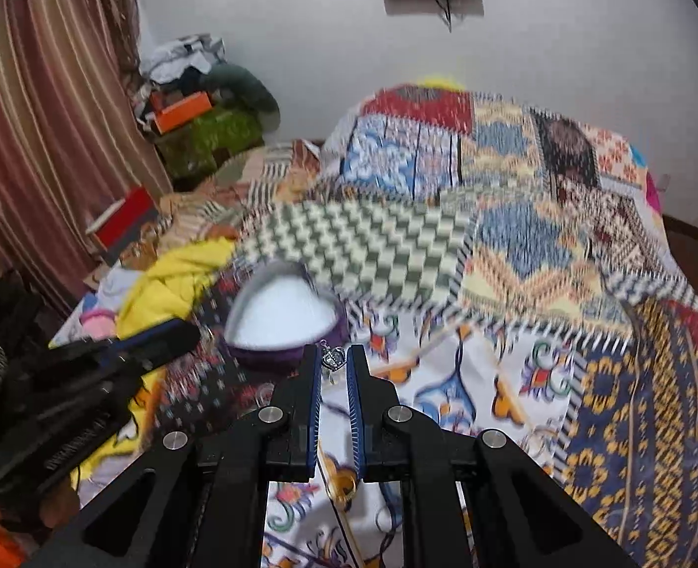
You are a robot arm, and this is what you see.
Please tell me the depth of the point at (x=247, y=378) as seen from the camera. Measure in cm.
23.4cm
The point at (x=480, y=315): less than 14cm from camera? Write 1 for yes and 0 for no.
0
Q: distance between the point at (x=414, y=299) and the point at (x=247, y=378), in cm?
15.2cm
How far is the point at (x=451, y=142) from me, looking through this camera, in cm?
53.8cm
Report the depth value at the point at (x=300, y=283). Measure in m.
0.276m
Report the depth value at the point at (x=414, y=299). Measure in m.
0.248m
